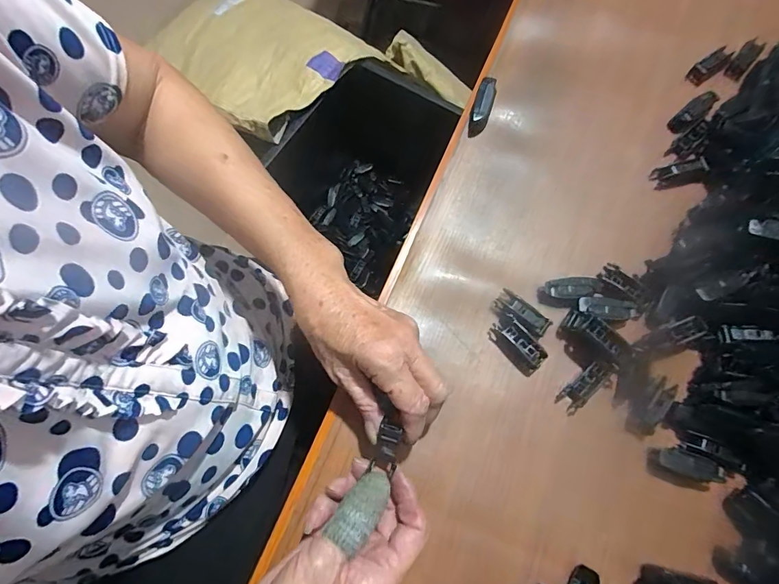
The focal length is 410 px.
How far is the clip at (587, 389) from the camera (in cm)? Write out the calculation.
Opposite edges: (614, 366), (567, 413)
Physical span ≈ 5.4 cm
Apparent span = √((614 - 567)² + (413 - 366)²) = 66 px
Depth = focal length × physical span / apparent span = 410 × 5.4 / 66 = 33.5 cm
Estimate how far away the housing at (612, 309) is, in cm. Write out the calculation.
Opposite edges: (577, 302), (639, 315)
Physical span ≈ 5.3 cm
Apparent span = √((639 - 577)² + (315 - 302)²) = 63 px
Depth = focal length × physical span / apparent span = 410 × 5.3 / 63 = 34.5 cm
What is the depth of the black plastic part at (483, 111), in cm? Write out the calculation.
Opposite edges: (491, 77), (471, 138)
Physical span ≈ 6.3 cm
Apparent span = √((491 - 471)² + (138 - 77)²) = 64 px
Depth = focal length × physical span / apparent span = 410 × 6.3 / 64 = 40.4 cm
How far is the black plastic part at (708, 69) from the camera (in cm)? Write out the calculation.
Opposite edges: (688, 81), (731, 52)
Physical span ≈ 5.5 cm
Apparent span = √((731 - 688)² + (81 - 52)²) = 52 px
Depth = focal length × physical span / apparent span = 410 × 5.5 / 52 = 43.4 cm
